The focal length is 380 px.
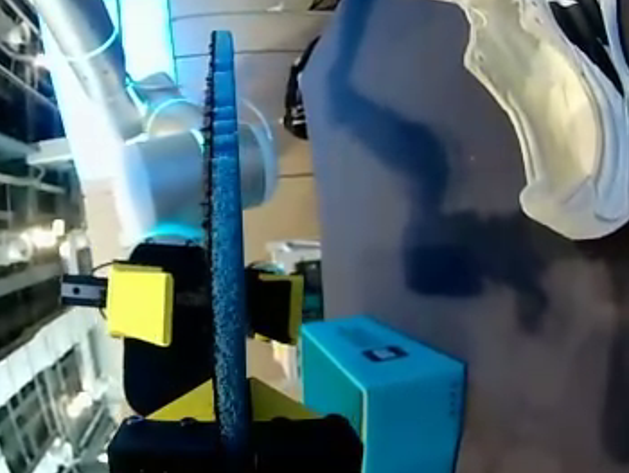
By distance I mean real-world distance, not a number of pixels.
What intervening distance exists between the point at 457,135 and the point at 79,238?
673.8 centimetres

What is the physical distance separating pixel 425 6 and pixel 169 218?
417 mm

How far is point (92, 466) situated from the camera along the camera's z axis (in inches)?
197.98

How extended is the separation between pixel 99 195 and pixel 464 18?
93.50 inches

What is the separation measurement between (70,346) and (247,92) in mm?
5544

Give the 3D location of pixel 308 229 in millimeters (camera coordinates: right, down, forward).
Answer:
(-41, -47, 2518)

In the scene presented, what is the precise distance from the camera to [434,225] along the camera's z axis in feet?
1.658

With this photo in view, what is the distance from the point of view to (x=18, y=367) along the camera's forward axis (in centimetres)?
391.1

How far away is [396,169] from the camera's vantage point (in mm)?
594

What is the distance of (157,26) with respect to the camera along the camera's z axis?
146.8 centimetres

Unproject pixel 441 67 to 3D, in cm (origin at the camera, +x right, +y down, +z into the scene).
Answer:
(16.8, -20.7, 42.8)

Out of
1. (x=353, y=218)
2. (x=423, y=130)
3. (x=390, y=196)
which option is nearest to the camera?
(x=423, y=130)

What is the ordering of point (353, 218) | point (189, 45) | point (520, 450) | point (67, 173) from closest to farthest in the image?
point (520, 450) < point (353, 218) < point (189, 45) < point (67, 173)

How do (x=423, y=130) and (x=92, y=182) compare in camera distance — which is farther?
(x=92, y=182)

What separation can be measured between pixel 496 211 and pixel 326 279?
27.70 inches

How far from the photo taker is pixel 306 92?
104.8cm

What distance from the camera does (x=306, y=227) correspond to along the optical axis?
2.515 meters

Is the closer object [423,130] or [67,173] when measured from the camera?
[423,130]

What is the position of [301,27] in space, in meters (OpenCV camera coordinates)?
(-0.033, -1.293, 2.124)

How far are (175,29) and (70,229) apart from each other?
5203 millimetres

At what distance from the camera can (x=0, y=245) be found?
406.6 centimetres

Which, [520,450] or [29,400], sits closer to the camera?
[520,450]

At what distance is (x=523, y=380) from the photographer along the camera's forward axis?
1.090 feet
